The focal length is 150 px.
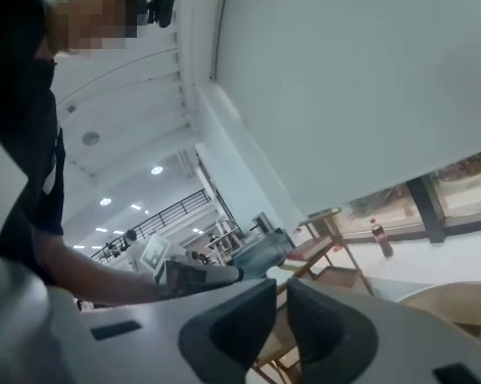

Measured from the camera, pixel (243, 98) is 121.9 cm away.
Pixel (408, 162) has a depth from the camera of 35.5 cm.
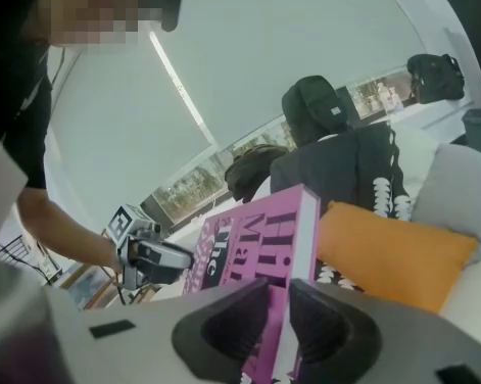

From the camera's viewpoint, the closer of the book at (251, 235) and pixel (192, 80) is the book at (251, 235).
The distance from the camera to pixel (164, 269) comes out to 26.5 cm.
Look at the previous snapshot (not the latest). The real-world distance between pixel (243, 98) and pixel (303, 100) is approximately 66.3 cm.
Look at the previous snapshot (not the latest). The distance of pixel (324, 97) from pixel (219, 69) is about 122.5 cm.
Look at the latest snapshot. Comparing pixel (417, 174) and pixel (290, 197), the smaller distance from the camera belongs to pixel (290, 197).
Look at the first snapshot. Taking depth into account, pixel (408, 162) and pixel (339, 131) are 33.5 cm apart.
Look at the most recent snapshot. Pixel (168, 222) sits 111.6 cm from the camera.
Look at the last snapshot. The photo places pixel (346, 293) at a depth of 6.4 cm.
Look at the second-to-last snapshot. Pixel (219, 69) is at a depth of 134.5 cm.
